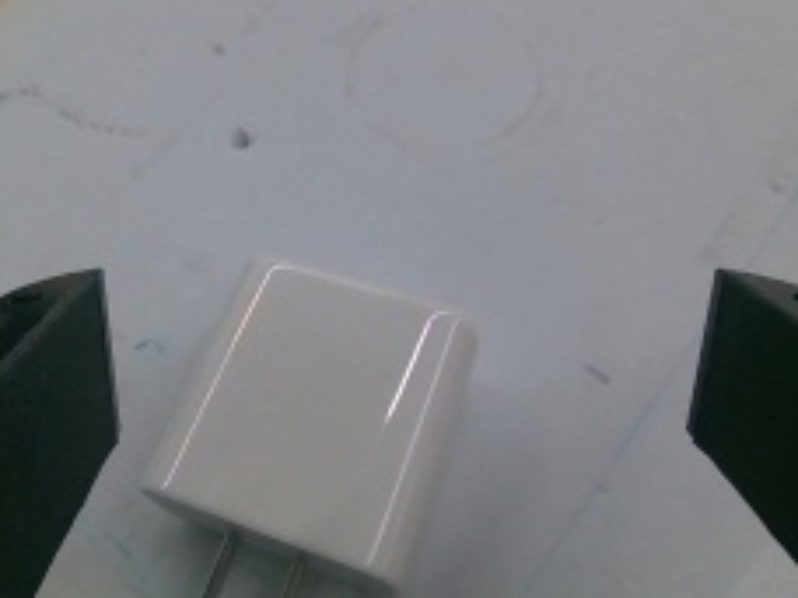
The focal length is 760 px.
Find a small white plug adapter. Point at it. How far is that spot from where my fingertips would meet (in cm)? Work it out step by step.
Where the fingertips would meet: at (401, 354), depth ≈ 11.4 cm
Small white plug adapter: at (313, 417), depth ≈ 12.9 cm
Ahead = object depth - fingertip depth = 12.9 - 11.4 = 1.5 cm
Right of the fingertips ≈ -1.3 cm
Down from the fingertips ≈ 1.2 cm
Straight-line distance = √(ahead² + right² + down²) = √(1.5² + (-1.3)² + 1.2²) = 2.3 cm
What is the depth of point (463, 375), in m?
0.136
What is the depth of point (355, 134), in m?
0.186
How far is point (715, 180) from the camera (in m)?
0.173
